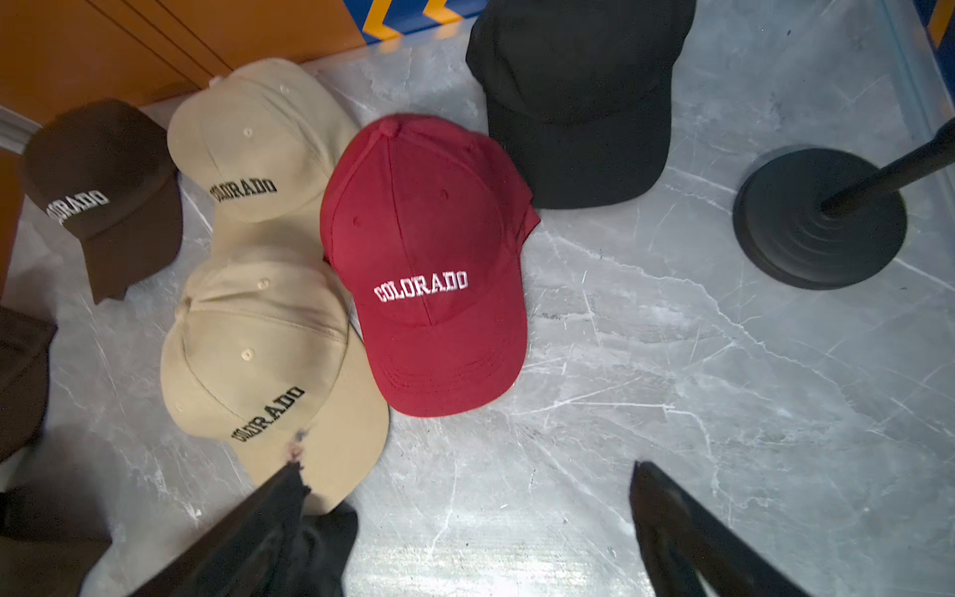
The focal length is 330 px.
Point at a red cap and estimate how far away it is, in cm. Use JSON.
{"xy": [429, 218], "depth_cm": 25.3}
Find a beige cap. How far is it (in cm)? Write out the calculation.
Position in the image: (266, 378)
Edge pixels: (183, 293), (384, 443)
Size in pixels = sqrt((384 - 183)**2 + (443 - 293)**2) = 251 px
Real size ~ 22.3 cm
Depth = focal length * real size / size in pixels = 330 * 22.3 / 251 = 29.3 cm
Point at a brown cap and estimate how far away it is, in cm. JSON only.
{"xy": [97, 162], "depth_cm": 39.4}
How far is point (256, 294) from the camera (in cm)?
29.7
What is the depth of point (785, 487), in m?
0.263
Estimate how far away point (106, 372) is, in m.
0.430
